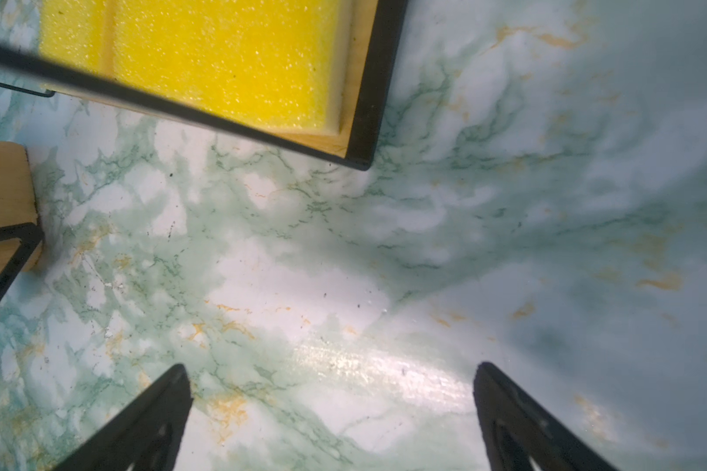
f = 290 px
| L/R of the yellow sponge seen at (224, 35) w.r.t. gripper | left |
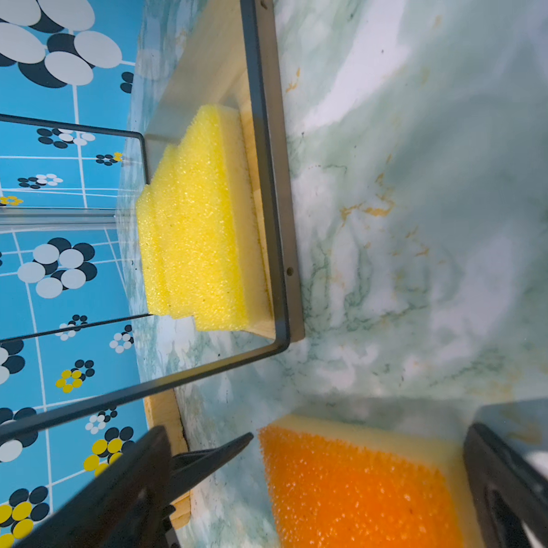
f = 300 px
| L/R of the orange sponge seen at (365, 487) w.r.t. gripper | right |
